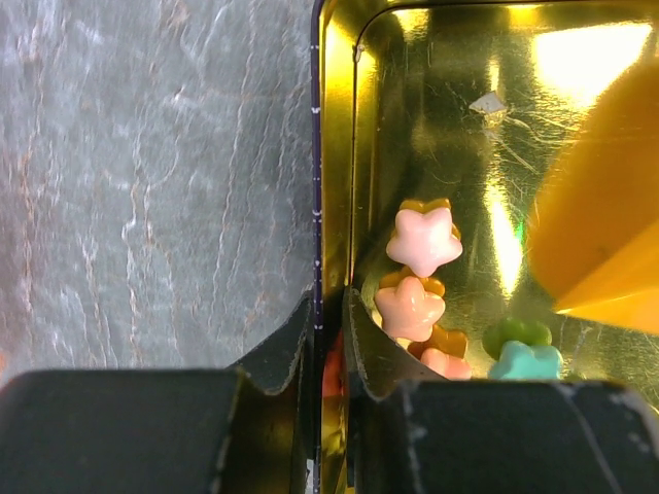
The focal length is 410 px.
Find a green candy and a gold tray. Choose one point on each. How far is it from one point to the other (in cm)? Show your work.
Green candy: pixel (511, 329), depth ~ 14.6 cm
Gold tray: pixel (406, 66), depth ~ 12.5 cm
Gap in the image plane ~ 9.6 cm
Depth gap = 14.6 - 12.5 = 2.1 cm
Straight-line distance = sqrt(gap in the image plane**2 + depth gap**2) = sqrt(9.6**2 + 2.1**2) = 9.8 cm
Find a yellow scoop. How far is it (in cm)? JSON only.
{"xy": [593, 215], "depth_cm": 12.8}
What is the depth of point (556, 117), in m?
0.121
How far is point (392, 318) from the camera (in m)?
0.138
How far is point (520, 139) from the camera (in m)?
0.125
